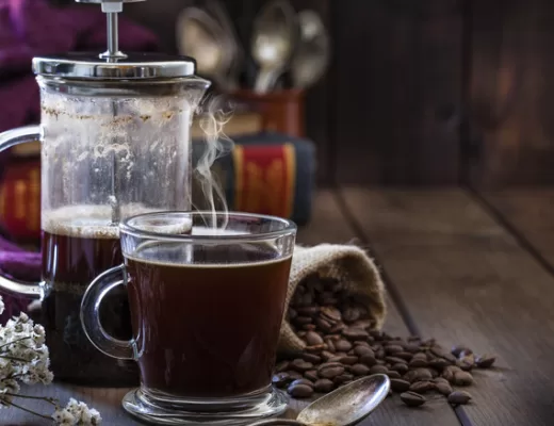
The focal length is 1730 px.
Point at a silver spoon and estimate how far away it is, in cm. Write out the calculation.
Pixel: (205, 44)
Opposite edges: (184, 9), (228, 86)
Apparent size = √((228 − 184)² + (86 − 9)²) = 89 px
Physical size ≈ 6.9 cm
Depth = focal length × physical size / apparent size = 1730 × 6.9 / 89 = 134.1 cm
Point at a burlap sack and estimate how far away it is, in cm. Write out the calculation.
Pixel: (338, 269)
Opposite edges: (287, 302), (374, 264)
Apparent size = √((374 − 287)² + (302 − 264)²) = 95 px
Physical size ≈ 4.5 cm
Depth = focal length × physical size / apparent size = 1730 × 4.5 / 95 = 81.9 cm
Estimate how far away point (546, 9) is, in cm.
139.9
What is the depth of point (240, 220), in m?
0.74
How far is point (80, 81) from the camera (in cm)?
72.7
